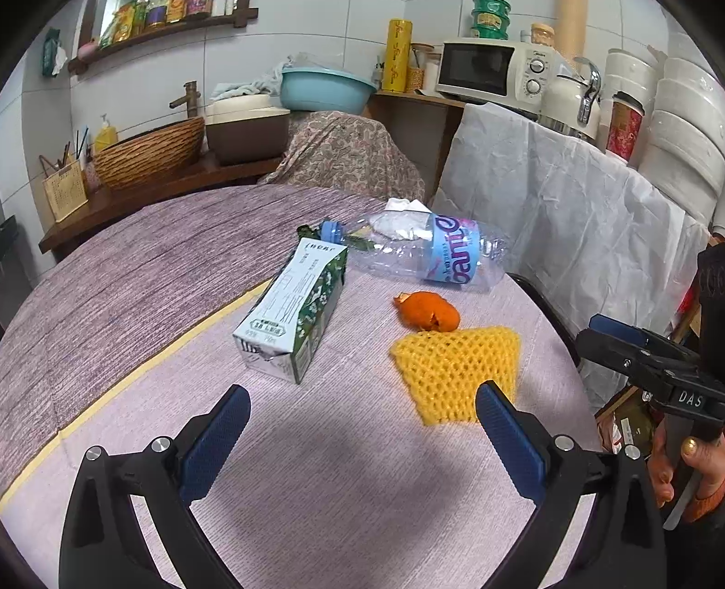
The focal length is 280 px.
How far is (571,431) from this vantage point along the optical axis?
16.9 cm

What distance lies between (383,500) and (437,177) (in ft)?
3.80

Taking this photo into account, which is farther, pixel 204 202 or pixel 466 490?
pixel 204 202

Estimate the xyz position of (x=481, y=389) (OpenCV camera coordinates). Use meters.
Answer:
(0.049, 0.039, 0.103)

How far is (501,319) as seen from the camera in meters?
0.27

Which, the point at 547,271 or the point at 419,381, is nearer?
the point at 419,381

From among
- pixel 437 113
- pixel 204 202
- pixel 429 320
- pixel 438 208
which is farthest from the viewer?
pixel 437 113

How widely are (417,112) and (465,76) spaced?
372 millimetres

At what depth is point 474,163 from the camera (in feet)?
2.22

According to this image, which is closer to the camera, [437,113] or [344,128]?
[344,128]

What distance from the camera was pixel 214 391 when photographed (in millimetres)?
179

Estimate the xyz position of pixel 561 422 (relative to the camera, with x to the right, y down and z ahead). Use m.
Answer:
(0.170, 0.108, 0.177)

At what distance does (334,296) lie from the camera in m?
0.23

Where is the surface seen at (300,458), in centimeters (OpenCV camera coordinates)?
(-4.0, 10.3, 15.3)

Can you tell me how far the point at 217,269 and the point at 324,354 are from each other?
6.57 inches

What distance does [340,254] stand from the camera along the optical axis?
0.24m

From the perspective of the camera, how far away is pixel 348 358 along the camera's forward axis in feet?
0.71

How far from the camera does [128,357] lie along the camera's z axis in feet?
0.60

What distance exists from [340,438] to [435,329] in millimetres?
113

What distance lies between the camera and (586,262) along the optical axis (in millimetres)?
464

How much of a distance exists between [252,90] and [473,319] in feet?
2.54

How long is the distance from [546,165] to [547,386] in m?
0.56

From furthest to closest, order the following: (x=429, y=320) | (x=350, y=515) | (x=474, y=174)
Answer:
1. (x=474, y=174)
2. (x=429, y=320)
3. (x=350, y=515)
